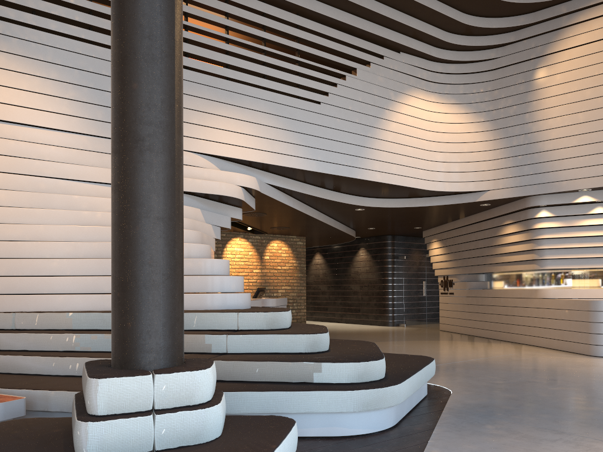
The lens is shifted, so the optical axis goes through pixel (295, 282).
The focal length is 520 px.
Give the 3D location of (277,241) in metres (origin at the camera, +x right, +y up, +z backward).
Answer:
(-0.48, 1.05, -13.45)

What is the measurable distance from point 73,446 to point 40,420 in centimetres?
66

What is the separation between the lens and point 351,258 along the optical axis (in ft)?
54.1

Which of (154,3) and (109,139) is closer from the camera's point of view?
(154,3)

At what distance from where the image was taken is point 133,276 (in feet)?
8.57

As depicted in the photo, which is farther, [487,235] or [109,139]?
[487,235]

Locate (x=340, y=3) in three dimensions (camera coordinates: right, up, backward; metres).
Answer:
(0.67, 4.19, -7.80)

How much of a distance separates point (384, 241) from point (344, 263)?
1.83 meters

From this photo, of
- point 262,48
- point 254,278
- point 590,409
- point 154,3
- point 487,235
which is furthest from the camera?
point 254,278

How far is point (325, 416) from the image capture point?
3.85 meters

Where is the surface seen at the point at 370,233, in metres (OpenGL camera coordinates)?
(2.14, 1.40, -14.88)

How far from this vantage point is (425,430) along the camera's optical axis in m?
4.07

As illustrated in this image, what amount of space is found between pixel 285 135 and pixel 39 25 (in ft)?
10.8

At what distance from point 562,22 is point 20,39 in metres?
8.09

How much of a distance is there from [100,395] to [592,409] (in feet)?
14.2

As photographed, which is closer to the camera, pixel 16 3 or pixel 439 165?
pixel 16 3

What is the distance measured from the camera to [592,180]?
327 inches

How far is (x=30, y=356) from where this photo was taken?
453 centimetres

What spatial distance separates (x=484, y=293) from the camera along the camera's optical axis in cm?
1153

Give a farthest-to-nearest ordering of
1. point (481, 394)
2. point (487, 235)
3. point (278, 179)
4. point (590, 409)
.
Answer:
point (487, 235) > point (278, 179) > point (481, 394) > point (590, 409)

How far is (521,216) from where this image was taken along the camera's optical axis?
376 inches

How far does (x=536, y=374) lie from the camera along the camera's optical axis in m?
6.62

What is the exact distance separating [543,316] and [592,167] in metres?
2.79
